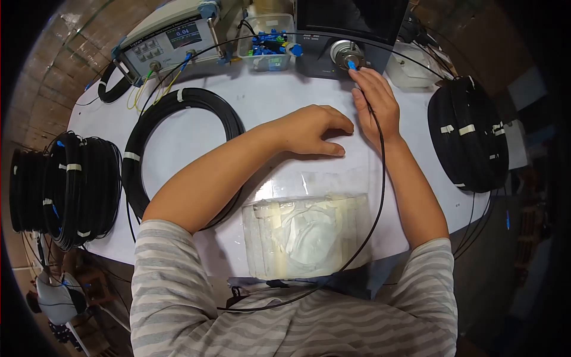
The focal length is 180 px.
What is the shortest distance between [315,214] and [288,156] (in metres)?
0.122

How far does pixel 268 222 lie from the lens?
30.3 cm

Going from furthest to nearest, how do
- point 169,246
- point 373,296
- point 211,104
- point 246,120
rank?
point 373,296, point 246,120, point 211,104, point 169,246

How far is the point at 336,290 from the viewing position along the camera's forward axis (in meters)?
0.407

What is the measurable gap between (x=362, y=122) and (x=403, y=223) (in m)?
0.215

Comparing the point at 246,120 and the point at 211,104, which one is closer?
the point at 211,104

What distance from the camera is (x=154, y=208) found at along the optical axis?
226 millimetres

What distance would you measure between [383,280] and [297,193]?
413 millimetres

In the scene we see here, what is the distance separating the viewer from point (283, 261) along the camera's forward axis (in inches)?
11.39

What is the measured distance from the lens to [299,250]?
28.5 cm

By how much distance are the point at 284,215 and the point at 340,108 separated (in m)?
0.253

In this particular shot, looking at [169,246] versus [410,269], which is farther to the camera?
[410,269]

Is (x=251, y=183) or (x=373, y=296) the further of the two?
(x=373, y=296)

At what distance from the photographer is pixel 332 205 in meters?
0.296

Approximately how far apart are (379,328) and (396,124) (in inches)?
13.41

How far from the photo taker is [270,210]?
0.305m

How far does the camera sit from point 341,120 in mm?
287

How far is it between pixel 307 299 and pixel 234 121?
0.370m

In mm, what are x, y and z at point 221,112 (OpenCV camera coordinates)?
(-112, -132, 322)

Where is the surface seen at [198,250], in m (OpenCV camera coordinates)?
(-0.166, 0.141, 0.332)

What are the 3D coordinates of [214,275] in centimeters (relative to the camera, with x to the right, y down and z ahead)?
(-13.3, 19.2, 32.4)

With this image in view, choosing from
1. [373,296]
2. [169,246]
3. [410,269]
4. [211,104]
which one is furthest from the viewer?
[373,296]

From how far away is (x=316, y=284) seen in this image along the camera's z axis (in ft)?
1.386
